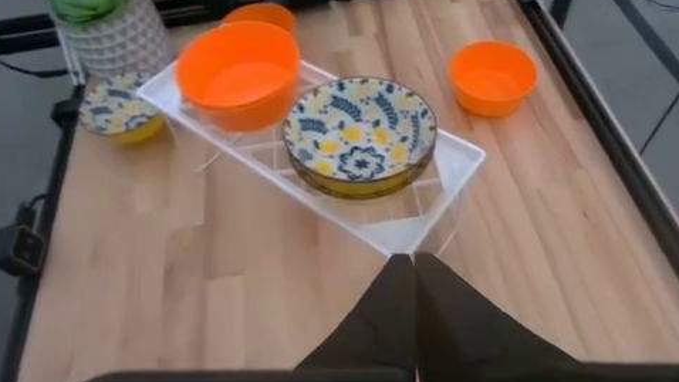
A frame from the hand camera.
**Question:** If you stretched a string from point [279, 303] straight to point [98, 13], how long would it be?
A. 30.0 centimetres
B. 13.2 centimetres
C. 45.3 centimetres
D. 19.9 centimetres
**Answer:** C.

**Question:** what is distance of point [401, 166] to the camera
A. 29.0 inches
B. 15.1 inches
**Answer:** B.

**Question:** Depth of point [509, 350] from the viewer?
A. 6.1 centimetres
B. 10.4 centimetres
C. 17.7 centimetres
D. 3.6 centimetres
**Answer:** A.

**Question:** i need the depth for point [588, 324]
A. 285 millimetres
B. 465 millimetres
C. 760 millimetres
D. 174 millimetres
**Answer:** B.

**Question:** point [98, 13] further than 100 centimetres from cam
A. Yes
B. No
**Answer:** B.

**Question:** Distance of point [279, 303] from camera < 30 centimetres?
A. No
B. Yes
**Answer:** A.

